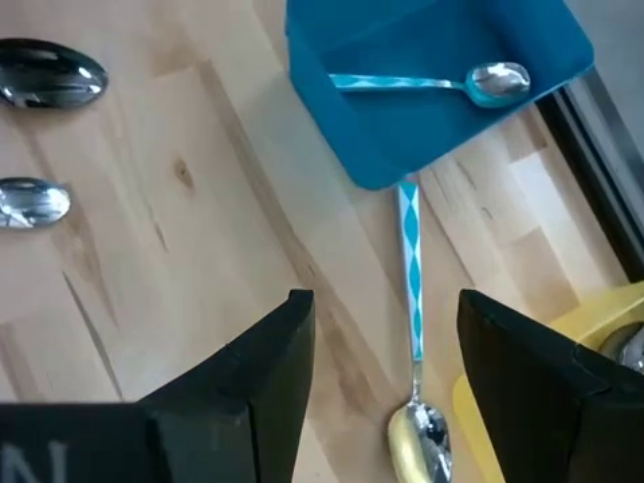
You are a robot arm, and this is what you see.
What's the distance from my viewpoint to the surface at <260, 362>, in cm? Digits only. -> 7.0
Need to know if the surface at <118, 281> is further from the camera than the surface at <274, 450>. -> yep
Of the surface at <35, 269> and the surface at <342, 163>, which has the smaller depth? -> surface at <35, 269>
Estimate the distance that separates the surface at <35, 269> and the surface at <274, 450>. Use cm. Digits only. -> 24.2
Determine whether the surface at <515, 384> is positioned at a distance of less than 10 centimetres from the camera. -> yep
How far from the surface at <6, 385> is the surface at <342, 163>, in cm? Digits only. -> 23.2
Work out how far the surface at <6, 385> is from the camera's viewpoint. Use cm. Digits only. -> 24.5
